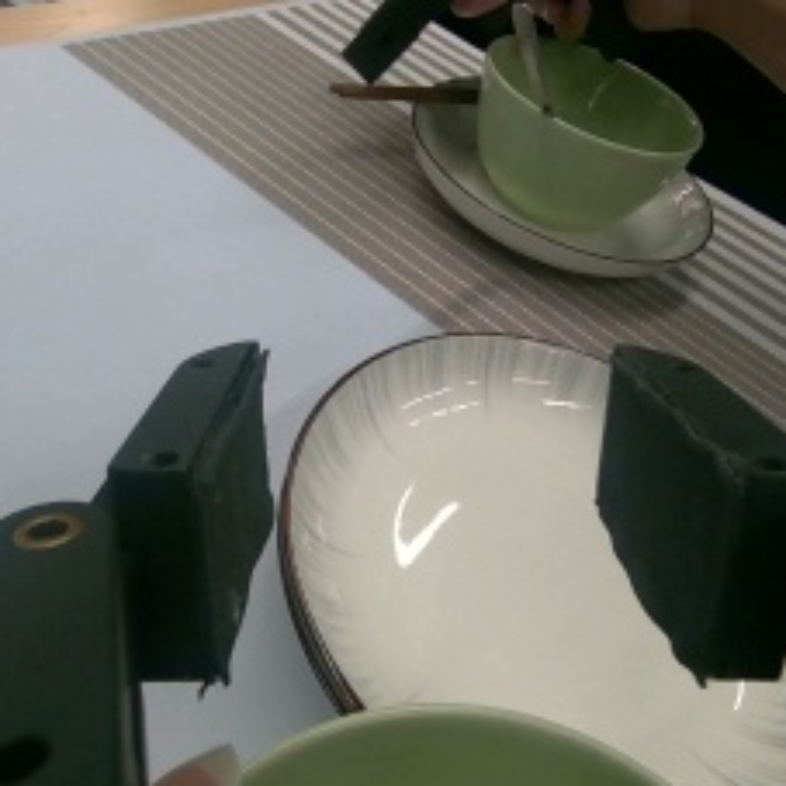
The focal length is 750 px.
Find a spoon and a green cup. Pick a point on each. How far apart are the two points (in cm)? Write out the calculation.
Spoon: at (528, 57), depth ≈ 39.2 cm
Green cup: at (583, 161), depth ≈ 36.2 cm
Difference across the image ≈ 6.8 cm
Depth difference = 39.2 - 36.2 = 3.0 cm
Straight-line distance = sqrt(difference across the image^2 + depth difference^2) = sqrt(6.8^2 + 3.0^2) = 7.4 cm
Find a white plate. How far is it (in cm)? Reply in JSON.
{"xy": [462, 597], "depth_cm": 23.7}
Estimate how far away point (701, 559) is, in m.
0.08
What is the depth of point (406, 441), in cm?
26.5
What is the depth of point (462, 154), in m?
0.43
